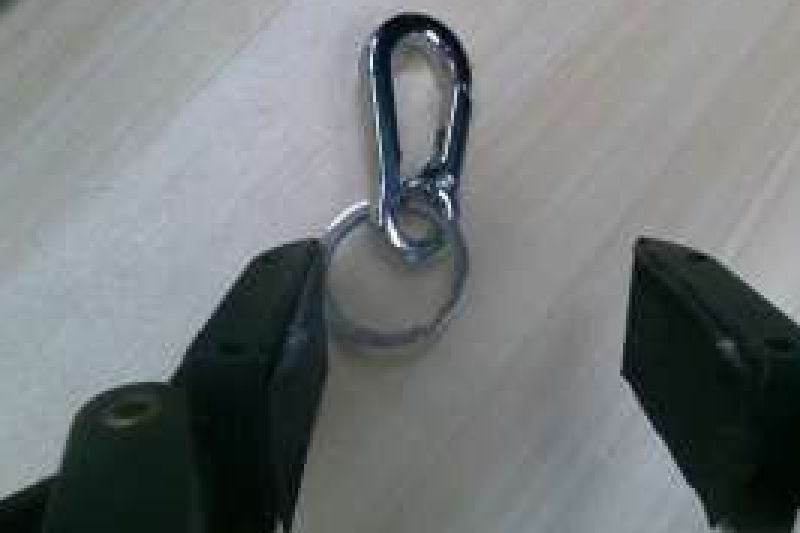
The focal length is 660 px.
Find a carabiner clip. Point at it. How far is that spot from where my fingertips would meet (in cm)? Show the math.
Where the fingertips would meet: at (470, 290), depth ≈ 11.4 cm
Carabiner clip: at (431, 188), depth ≈ 12.8 cm
Forward = object depth − fingertip depth = 12.8 − 11.4 = 1.4 cm
Right of the fingertips ≈ -0.6 cm
Down from the fingertips ≈ -1.9 cm
Distance = √(forward² + right² + down²) = √(1.4² + (-0.6)² + (-1.9)²) = 2.4 cm
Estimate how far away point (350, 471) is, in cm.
12.7
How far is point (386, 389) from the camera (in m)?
0.129
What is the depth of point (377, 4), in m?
0.136
